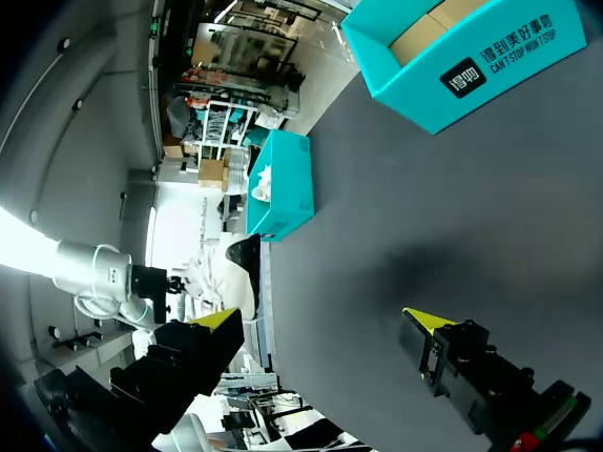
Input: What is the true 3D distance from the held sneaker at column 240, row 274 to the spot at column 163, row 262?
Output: 507.4 cm.
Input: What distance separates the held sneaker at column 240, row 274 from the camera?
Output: 24.5 cm.
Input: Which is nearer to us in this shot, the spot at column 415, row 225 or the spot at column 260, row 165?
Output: The spot at column 415, row 225.
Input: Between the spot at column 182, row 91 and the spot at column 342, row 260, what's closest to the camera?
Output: The spot at column 342, row 260.
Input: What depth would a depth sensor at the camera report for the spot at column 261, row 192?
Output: 90.1 cm.
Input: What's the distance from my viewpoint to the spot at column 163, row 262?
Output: 422.7 cm.
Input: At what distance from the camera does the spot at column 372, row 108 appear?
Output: 44.3 cm.
